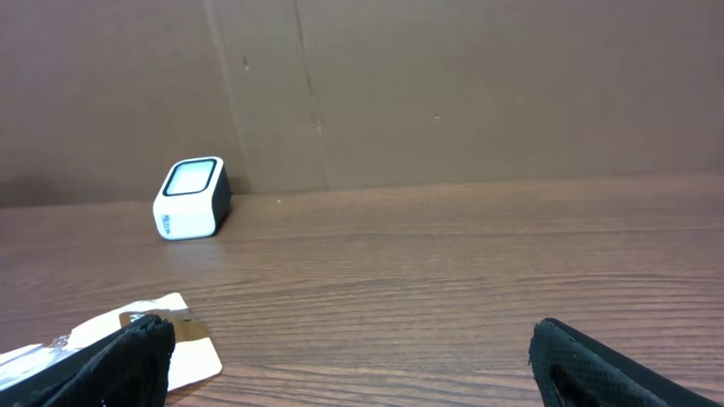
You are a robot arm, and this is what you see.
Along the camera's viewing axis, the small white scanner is 0.53 m out.
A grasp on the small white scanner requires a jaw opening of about 0.12 m.
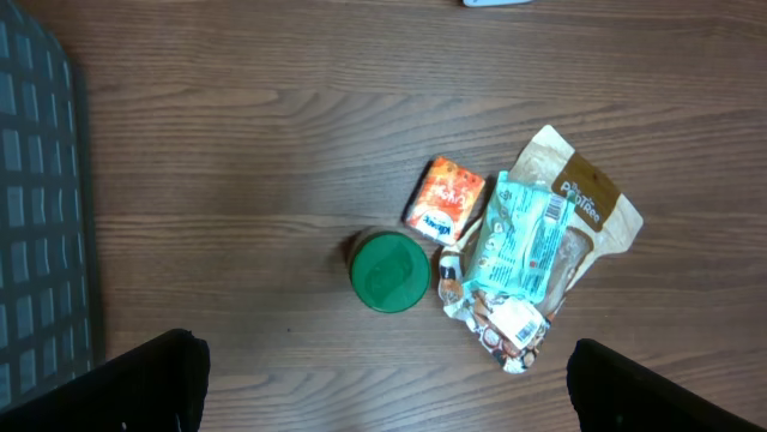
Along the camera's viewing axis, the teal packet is 0.37 m out.
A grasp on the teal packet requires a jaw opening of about 0.07 m.
